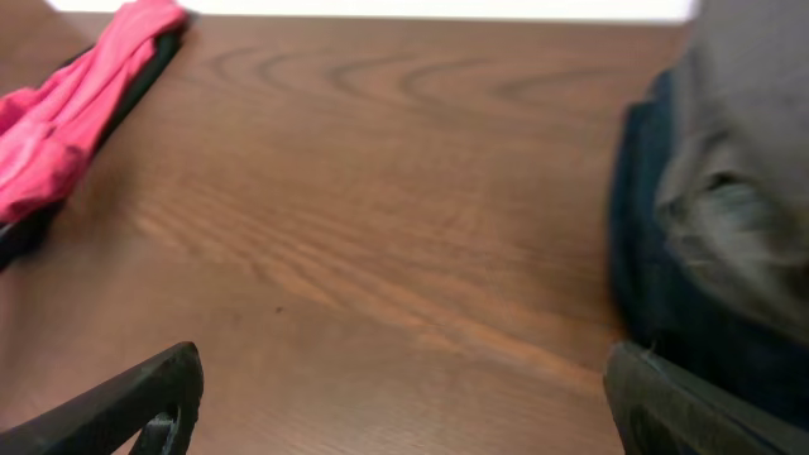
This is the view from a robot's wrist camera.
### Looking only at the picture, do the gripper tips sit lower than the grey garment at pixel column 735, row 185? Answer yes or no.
Yes.

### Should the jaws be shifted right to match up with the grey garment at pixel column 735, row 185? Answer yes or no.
yes

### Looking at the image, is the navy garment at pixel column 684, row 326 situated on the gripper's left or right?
Right, that's it.

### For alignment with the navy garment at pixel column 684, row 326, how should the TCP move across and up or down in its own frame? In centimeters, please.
Move the gripper 15.3 centimeters to the right and 7.0 centimeters down.

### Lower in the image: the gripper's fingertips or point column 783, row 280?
The gripper's fingertips are lower in the image.

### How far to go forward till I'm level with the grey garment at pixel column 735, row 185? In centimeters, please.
Roughly 9.4 centimeters.

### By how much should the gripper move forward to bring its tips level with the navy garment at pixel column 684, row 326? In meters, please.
0.107 meters along the approach axis.

